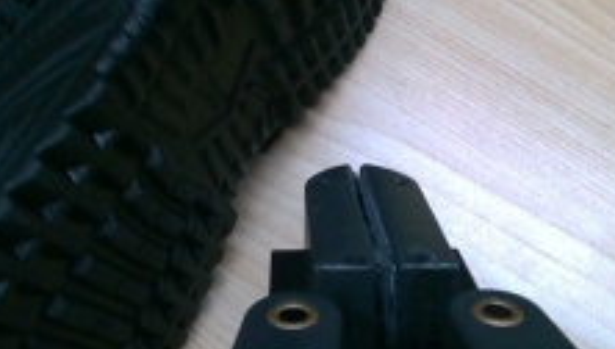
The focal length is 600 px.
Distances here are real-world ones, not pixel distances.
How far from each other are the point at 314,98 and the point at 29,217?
114mm

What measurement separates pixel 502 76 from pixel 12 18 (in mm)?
167

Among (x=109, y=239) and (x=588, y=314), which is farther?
(x=588, y=314)

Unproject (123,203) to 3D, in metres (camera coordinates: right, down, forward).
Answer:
(-0.044, 0.007, 0.144)

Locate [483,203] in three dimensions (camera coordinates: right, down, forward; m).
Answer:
(0.060, 0.010, 0.206)

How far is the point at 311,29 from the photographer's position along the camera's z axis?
0.194 meters

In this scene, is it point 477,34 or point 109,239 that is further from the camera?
point 477,34

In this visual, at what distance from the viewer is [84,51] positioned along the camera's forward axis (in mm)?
132

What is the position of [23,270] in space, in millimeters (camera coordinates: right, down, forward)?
(-57, 19, 121)

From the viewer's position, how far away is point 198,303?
0.185 metres

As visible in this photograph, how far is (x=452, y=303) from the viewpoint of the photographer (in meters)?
0.074

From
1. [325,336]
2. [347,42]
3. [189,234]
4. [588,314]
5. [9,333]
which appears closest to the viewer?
[325,336]

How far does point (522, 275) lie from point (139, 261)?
120 millimetres

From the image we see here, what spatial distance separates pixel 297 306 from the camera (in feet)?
0.240

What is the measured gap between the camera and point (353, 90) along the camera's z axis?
0.227 metres

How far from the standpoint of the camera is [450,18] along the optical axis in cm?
23.9

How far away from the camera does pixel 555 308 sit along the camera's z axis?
19.0cm

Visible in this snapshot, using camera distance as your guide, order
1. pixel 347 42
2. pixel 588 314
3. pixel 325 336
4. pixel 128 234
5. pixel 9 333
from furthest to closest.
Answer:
pixel 347 42, pixel 588 314, pixel 128 234, pixel 9 333, pixel 325 336

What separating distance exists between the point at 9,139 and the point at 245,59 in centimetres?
6.9

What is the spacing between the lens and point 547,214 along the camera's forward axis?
0.204 meters

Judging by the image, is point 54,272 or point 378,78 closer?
point 54,272

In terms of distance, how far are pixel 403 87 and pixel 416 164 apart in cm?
3.2

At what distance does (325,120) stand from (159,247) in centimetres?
8.7
